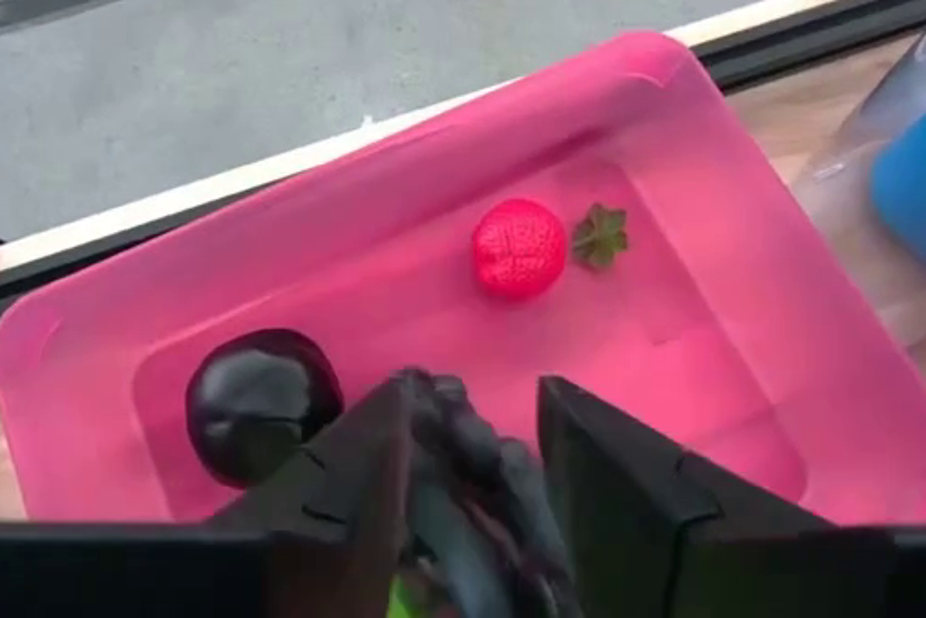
[request] Is the strawberry seen at (517, 240) within 4 centimeters of the gripper's line of approach?
a. No
b. Yes
[reply] b.
[request] how much further forward from the gripper tips to the strawberry seen at (517, 240)
a. 34.7 centimeters
b. 16.6 centimeters
c. 24.0 centimeters
d. 11.5 centimeters
[reply] d.
